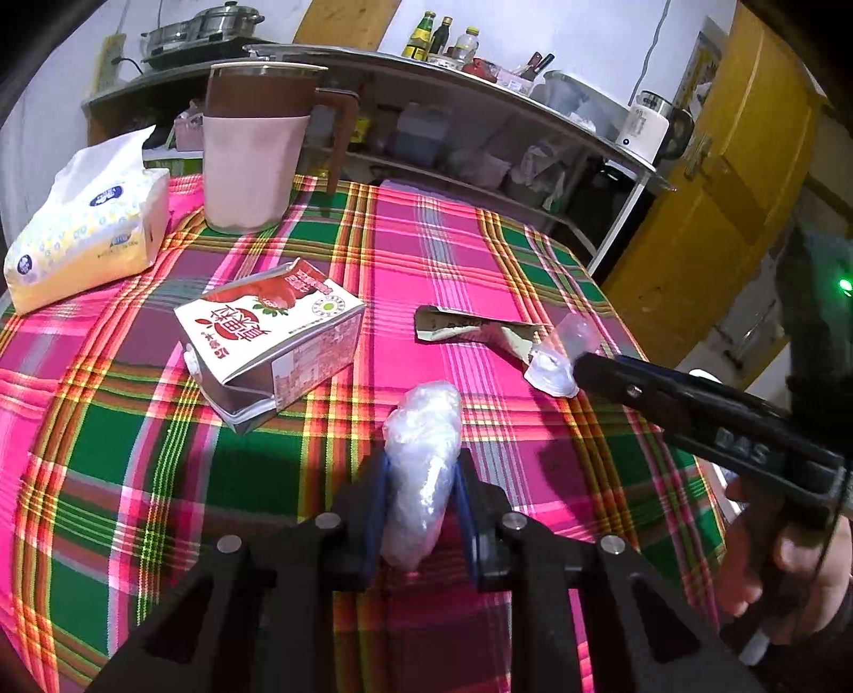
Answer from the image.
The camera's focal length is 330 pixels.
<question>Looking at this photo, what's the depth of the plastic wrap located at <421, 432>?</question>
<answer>4 in</answer>
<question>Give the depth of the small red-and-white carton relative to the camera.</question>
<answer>4 in</answer>
